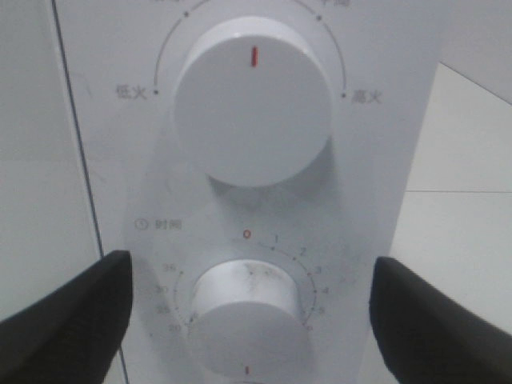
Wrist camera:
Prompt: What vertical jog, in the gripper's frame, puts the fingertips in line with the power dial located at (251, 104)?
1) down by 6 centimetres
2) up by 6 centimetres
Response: 2) up by 6 centimetres

